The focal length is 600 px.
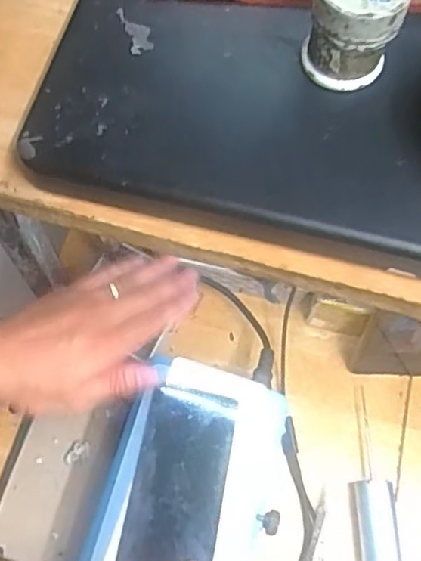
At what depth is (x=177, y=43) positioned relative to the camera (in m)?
0.263

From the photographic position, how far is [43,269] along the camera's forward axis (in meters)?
0.551

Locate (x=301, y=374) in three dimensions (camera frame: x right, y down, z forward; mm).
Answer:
(91, 95, 631)

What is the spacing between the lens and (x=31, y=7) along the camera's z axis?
0.296 meters

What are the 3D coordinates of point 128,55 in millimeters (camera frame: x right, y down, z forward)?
(-36, -100, 259)

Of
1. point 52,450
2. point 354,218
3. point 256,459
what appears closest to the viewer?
point 354,218

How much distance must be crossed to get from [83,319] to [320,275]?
0.823 ft

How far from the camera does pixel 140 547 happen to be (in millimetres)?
452

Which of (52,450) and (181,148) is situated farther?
(52,450)

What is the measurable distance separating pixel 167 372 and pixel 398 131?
0.302 metres

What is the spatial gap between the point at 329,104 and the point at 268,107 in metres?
0.025

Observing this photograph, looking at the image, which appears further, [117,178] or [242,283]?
[242,283]

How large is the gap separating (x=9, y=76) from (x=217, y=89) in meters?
0.104

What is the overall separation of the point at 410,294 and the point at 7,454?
18.79 inches

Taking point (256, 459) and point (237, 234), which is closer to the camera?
point (237, 234)

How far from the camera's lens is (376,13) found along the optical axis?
0.698 ft

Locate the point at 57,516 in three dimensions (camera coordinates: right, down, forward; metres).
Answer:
(-0.145, 0.221, 0.575)

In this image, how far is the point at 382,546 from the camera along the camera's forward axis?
1.830 ft

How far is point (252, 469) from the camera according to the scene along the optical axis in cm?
48.3

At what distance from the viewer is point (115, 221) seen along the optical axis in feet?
0.841

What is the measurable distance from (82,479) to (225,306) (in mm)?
226

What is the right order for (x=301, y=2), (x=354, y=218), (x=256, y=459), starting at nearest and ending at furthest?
1. (x=354, y=218)
2. (x=301, y=2)
3. (x=256, y=459)

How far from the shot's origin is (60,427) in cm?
60.0
